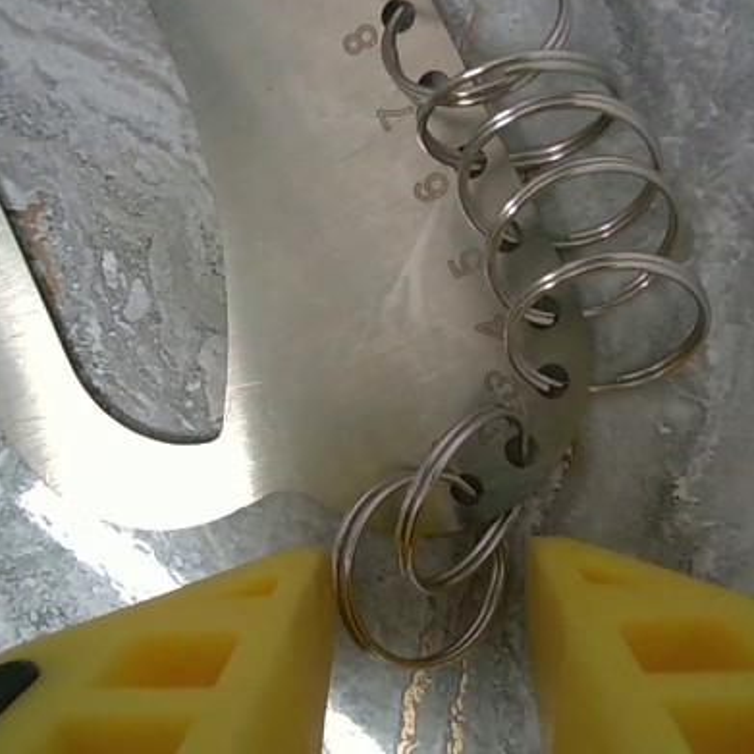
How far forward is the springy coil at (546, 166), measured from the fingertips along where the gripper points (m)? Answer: ~0.021 metres
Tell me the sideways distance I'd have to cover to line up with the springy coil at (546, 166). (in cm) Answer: right by 1.5 centimetres
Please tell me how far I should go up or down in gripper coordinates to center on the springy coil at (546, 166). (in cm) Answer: up by 4.6 centimetres
